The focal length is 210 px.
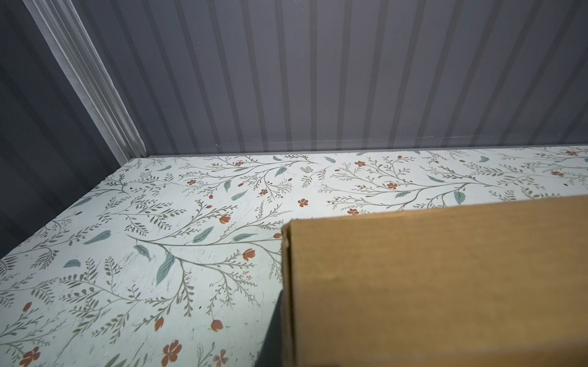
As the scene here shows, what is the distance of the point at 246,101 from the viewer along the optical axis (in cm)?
43.1

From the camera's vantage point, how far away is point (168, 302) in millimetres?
213

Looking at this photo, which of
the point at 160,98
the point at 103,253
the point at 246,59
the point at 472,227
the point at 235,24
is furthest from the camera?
the point at 160,98

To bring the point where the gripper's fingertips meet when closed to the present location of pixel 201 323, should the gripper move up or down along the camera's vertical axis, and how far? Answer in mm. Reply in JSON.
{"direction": "down", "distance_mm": 73}

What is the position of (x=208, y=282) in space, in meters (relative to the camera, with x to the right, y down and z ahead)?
(-0.094, 0.102, 0.226)

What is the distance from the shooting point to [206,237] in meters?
0.276

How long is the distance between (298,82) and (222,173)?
0.221 m

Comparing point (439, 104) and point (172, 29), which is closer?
point (172, 29)

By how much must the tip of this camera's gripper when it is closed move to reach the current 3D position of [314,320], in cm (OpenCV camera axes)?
(0.5, -2.3, -4.9)

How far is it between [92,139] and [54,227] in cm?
19.4

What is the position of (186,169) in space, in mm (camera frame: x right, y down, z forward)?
(-216, -26, 415)

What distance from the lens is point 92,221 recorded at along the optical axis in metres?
0.314

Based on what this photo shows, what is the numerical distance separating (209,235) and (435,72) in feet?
1.511

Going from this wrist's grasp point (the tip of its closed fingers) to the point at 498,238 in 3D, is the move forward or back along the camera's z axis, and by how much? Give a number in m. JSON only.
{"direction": "back", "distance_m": 0.033}

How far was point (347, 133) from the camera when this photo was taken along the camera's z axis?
0.453 metres

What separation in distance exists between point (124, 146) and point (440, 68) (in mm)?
674

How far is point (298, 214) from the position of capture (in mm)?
297

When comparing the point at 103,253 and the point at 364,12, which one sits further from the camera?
the point at 364,12

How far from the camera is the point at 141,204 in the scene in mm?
338

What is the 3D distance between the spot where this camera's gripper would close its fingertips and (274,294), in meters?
0.131

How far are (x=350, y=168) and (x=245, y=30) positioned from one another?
295 millimetres

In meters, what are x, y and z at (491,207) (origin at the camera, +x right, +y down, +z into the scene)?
(0.072, 0.008, 0.076)

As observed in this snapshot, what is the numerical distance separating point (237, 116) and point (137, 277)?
0.325 m

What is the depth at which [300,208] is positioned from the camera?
306mm

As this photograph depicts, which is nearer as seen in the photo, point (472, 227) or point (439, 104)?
point (472, 227)

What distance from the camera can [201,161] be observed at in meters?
0.434

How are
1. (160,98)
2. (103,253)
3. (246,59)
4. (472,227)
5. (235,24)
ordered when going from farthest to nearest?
(160,98), (246,59), (235,24), (103,253), (472,227)
